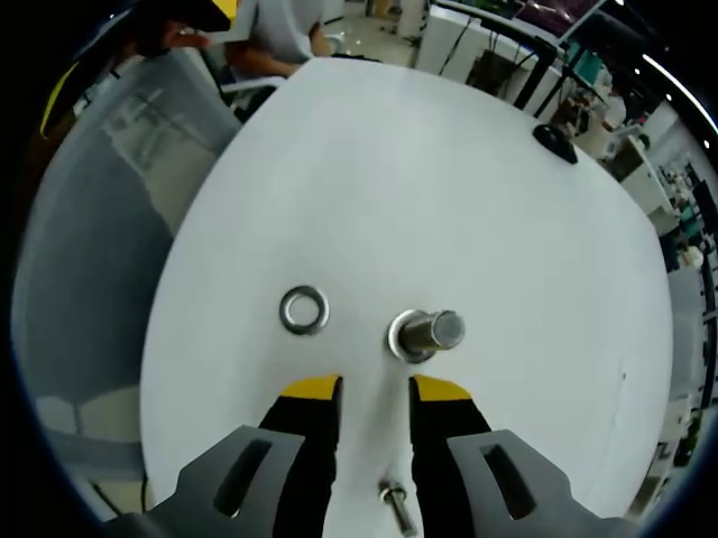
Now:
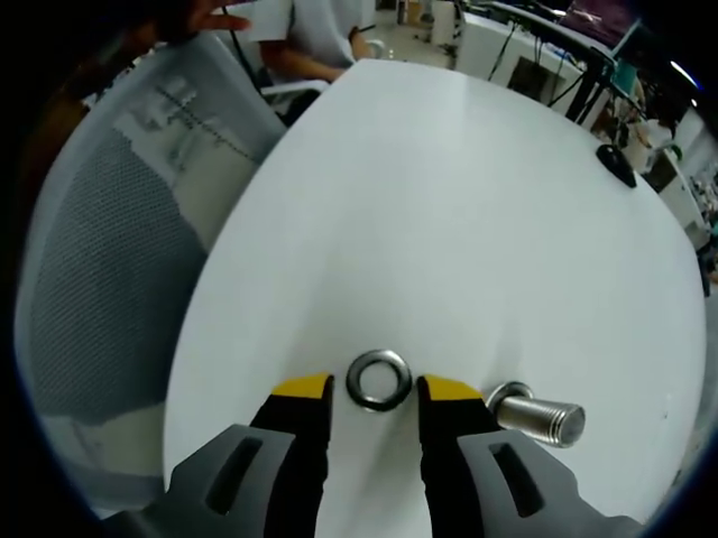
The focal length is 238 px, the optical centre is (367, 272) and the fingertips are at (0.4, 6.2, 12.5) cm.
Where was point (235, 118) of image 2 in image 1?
[197, 116]
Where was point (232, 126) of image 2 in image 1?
[195, 122]
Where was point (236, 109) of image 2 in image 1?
[200, 110]
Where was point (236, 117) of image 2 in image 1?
[198, 115]
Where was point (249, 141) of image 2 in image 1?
[209, 136]
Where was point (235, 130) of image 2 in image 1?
[197, 126]
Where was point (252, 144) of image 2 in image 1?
[212, 138]
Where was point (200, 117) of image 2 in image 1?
[168, 113]
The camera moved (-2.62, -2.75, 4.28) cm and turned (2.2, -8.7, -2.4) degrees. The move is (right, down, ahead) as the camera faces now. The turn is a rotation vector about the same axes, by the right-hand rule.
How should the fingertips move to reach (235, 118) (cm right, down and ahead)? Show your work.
Match in image 1: (197, 116)
Lens distortion: too large to triangulate
Estimated depth: about 15.9 cm
Right of the camera: about -12.2 cm
Down from the camera: about -14.2 cm
From the fingertips = (right, down, depth) - fingertips = (-12.2, -14.2, 15.9) - (0.4, 6.2, 12.5) = (-12.6, -20.4, 3.4) cm
Would the fingertips close on that exact spot? no
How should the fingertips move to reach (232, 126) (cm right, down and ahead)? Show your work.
Match in image 1: (195, 122)
Lens distortion: too large to triangulate
Estimated depth: about 16.3 cm
Right of the camera: about -12.5 cm
Down from the camera: about -13.6 cm
From the fingertips = (right, down, depth) - fingertips = (-12.5, -13.6, 16.3) - (0.4, 6.2, 12.5) = (-12.9, -19.8, 3.8) cm
Would the fingertips close on that exact spot? no
